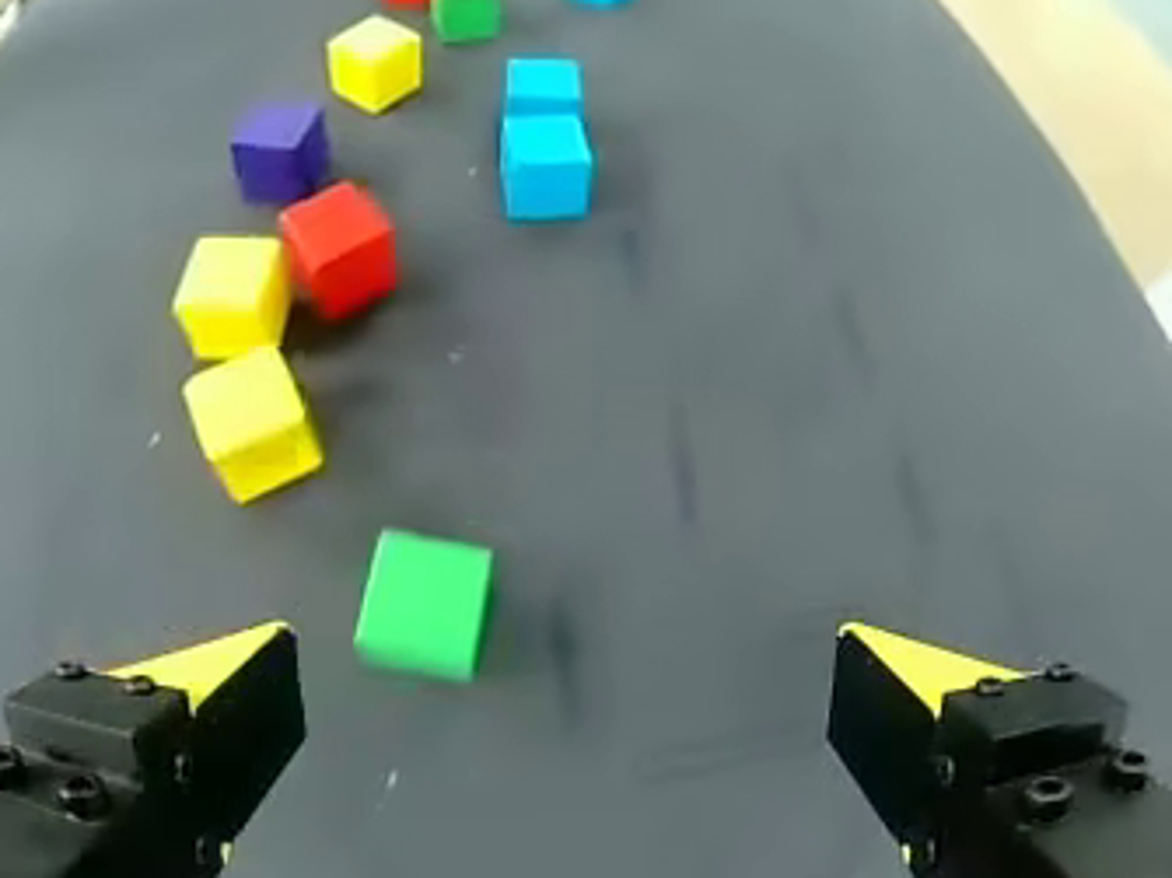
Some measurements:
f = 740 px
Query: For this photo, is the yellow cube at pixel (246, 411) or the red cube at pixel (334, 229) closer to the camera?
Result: yellow cube
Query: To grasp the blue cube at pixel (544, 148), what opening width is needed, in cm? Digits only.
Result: 3.4
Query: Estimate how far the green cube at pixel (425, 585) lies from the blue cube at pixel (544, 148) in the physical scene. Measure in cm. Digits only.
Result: 16.7
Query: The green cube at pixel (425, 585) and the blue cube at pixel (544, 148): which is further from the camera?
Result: blue cube
